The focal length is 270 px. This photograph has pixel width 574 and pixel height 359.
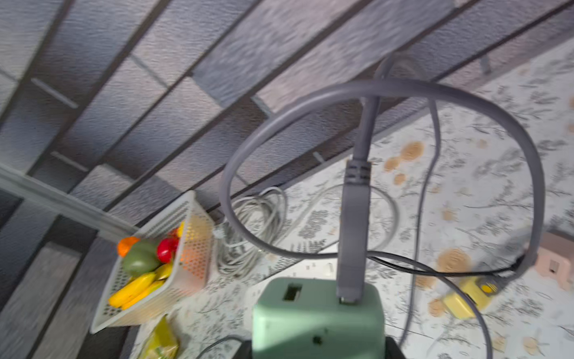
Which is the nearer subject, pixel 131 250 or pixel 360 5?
pixel 360 5

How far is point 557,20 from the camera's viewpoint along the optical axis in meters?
0.401

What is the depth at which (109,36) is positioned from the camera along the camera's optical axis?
504 mm

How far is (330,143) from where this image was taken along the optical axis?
0.614m

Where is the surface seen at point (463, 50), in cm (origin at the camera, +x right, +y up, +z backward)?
(30.1, 20.4, -45.0)

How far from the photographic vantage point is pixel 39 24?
0.502 metres

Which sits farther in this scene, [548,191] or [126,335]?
[126,335]

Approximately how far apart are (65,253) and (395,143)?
88.0cm

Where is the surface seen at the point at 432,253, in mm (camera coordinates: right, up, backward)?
(200, -95, -350)

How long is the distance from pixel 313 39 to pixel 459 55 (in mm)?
252

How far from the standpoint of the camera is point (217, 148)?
0.657 meters

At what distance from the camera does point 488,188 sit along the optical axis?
344 mm

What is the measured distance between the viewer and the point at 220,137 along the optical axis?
24.93 inches

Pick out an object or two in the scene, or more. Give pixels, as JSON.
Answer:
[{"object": "grey cable", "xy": [354, 224]}]

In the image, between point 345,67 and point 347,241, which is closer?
point 347,241

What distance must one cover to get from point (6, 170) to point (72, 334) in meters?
0.411

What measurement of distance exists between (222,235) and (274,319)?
614mm

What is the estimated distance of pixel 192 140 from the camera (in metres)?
0.645
